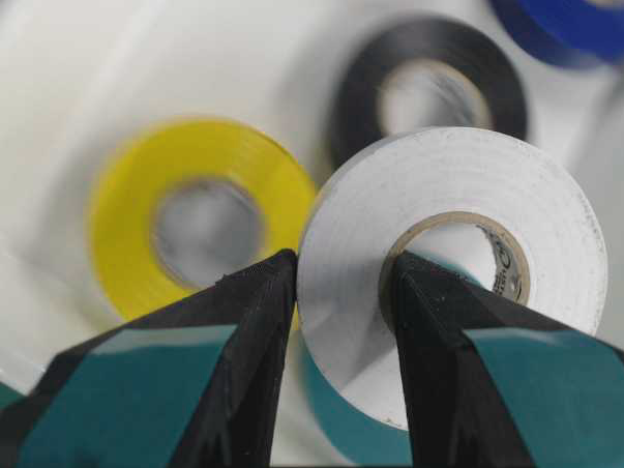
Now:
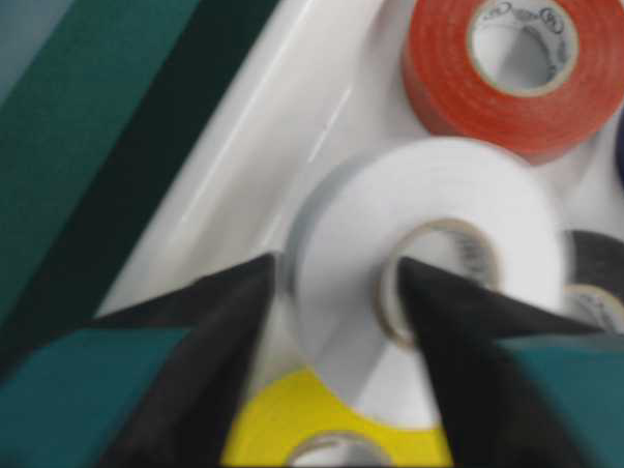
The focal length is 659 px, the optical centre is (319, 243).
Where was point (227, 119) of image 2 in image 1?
out of view
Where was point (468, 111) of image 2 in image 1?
out of view
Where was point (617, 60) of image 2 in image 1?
out of view
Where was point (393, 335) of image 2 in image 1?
moved
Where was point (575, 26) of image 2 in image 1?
out of view
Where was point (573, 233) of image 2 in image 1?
[433, 22]
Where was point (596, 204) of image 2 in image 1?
[461, 14]
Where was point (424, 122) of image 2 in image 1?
out of view
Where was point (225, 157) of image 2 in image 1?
out of view
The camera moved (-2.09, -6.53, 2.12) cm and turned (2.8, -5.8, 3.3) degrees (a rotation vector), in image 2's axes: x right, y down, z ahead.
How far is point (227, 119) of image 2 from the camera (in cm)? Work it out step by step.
In image 1: out of view, so can't triangulate
Depth ≈ 17.8 cm
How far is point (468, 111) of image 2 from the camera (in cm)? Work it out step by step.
In image 1: out of view, so can't triangulate
Depth ≈ 21.2 cm
